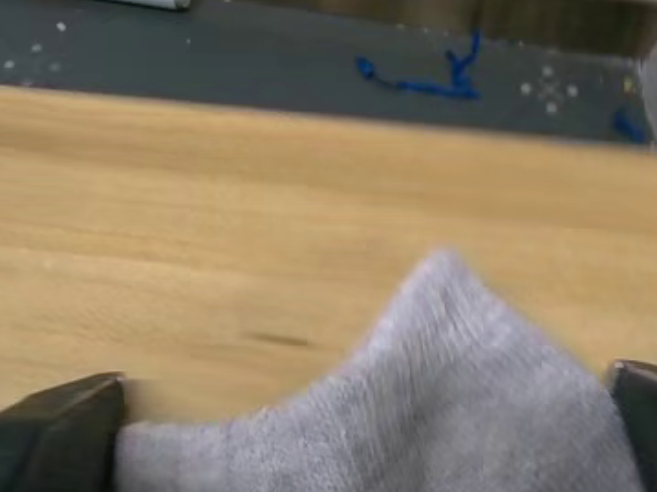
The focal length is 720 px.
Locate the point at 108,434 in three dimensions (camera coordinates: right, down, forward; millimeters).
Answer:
(-27, 23, 87)

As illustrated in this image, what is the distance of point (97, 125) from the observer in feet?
0.44

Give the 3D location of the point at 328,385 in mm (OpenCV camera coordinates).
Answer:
(0, 18, 94)

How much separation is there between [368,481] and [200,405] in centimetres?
3.1

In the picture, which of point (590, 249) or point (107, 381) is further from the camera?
point (590, 249)

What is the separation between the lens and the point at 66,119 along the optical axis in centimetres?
13.4

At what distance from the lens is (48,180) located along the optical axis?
12.7 cm

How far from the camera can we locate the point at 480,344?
0.10 meters

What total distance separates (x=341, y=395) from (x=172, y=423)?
2.7 cm

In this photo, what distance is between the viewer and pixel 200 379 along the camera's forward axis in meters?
0.11

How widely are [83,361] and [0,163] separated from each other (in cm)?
4.3

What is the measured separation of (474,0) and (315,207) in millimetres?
911

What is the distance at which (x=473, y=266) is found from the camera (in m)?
0.12

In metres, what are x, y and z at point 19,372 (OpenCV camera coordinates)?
(-0.048, 0.019, 0.107)

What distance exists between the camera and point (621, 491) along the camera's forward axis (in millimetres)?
90

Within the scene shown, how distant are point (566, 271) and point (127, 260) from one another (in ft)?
0.24

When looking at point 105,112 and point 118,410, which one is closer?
point 118,410

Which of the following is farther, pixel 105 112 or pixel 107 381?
pixel 105 112

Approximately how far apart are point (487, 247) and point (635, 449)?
0.138 ft

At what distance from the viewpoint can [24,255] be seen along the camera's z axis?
0.12 m

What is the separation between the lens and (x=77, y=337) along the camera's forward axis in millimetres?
111
